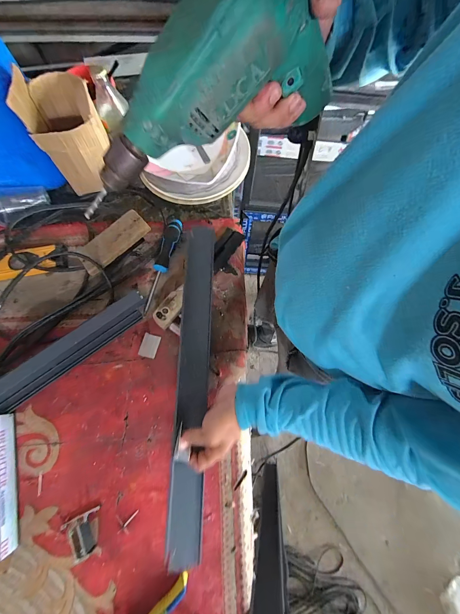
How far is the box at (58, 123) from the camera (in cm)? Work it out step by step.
Opposite edges: (13, 65), (100, 189)
True size parallel to the image plane ≈ 29.0 cm
Size in pixels = √((100 − 13)² + (189 − 65)²) = 151 px
Focal length ≈ 260 px
Depth = focal length × true size ÷ size in pixels = 260 × 29.0 ÷ 151 = 49.9 cm
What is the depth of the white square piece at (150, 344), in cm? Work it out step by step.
Opposite edges: (153, 334), (145, 358)
True size parallel to the image plane ≈ 4.6 cm
Size in pixels = √((153 − 145)² + (358 − 334)²) = 25 px
Depth = focal length × true size ÷ size in pixels = 260 × 4.6 ÷ 25 = 47.8 cm
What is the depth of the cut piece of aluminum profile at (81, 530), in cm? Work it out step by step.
Opposite edges: (99, 505), (76, 562)
True size parallel to the image plane ≈ 9.1 cm
Size in pixels = √((99 − 76)² + (562 − 505)²) = 61 px
Depth = focal length × true size ÷ size in pixels = 260 × 9.1 ÷ 61 = 38.8 cm
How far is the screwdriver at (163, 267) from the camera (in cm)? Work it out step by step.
Opposite edges: (176, 218), (146, 314)
True size parallel to the image plane ≈ 19.9 cm
Size in pixels = √((176 − 146)² + (314 − 218)²) = 101 px
Depth = focal length × true size ÷ size in pixels = 260 × 19.9 ÷ 101 = 51.2 cm
